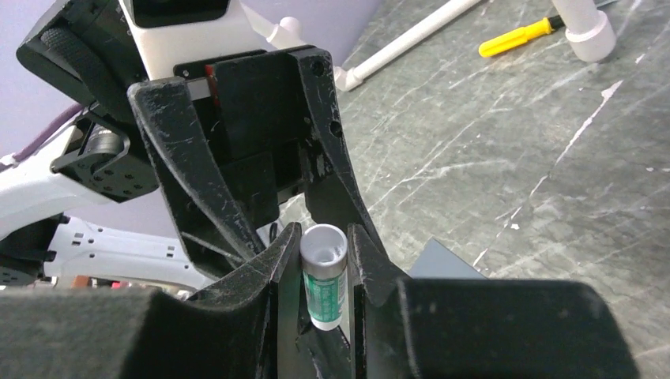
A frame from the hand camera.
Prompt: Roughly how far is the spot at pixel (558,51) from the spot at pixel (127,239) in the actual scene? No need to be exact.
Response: Just about 581 mm.

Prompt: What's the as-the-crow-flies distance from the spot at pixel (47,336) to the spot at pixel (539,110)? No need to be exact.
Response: About 449 mm.

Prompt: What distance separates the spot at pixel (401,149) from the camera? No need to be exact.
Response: Roughly 524 mm.

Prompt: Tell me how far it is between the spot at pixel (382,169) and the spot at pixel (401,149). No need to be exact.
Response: Estimated: 44 mm.

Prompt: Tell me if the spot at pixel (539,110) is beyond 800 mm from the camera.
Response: no

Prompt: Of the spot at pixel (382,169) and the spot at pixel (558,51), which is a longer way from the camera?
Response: The more distant is the spot at pixel (382,169).

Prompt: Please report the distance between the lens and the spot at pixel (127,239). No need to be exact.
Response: That's 446 mm.

